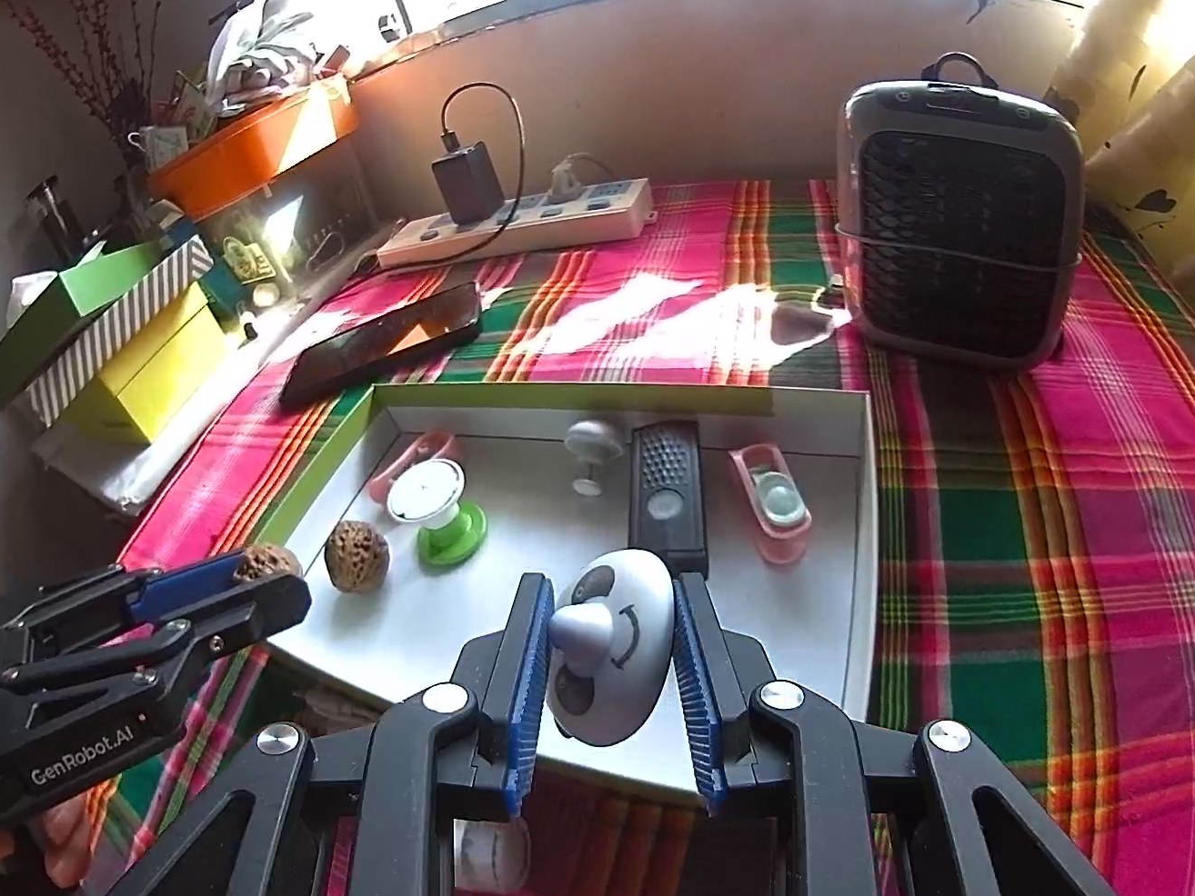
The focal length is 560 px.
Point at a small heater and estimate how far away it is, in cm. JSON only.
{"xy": [960, 186], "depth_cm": 17.5}
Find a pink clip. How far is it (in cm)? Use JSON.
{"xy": [435, 444], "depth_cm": 25.8}
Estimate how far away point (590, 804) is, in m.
0.147
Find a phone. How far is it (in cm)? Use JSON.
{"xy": [405, 338], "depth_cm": 35.5}
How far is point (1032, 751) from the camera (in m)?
0.116
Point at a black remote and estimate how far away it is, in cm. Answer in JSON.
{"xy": [667, 498], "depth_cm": 19.4}
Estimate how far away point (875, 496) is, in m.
0.156
